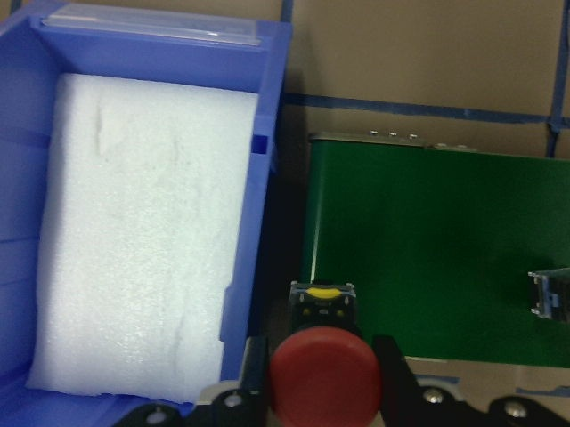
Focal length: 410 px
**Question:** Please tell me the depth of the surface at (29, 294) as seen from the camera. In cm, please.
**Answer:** 33.0 cm

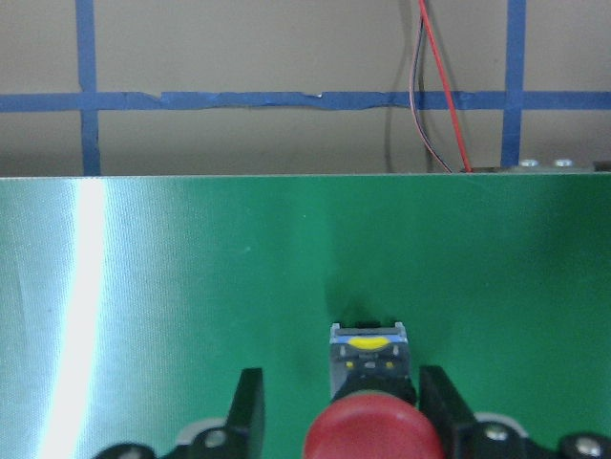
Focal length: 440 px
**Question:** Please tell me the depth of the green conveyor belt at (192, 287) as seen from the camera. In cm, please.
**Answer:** 19.1 cm

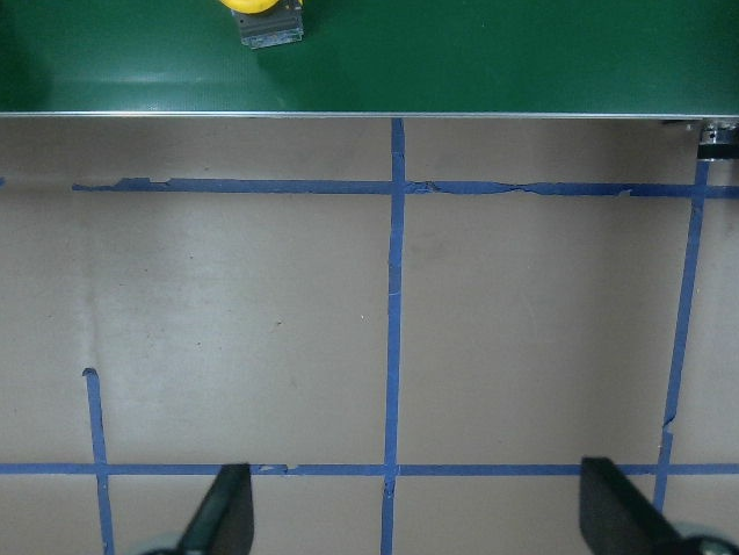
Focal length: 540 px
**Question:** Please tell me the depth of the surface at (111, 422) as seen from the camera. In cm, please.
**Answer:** 45.0 cm

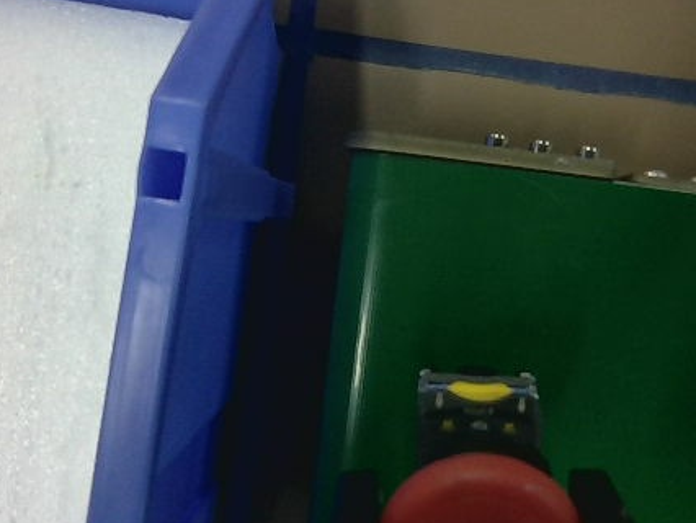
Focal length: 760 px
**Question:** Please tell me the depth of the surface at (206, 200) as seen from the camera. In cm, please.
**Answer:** 17.0 cm

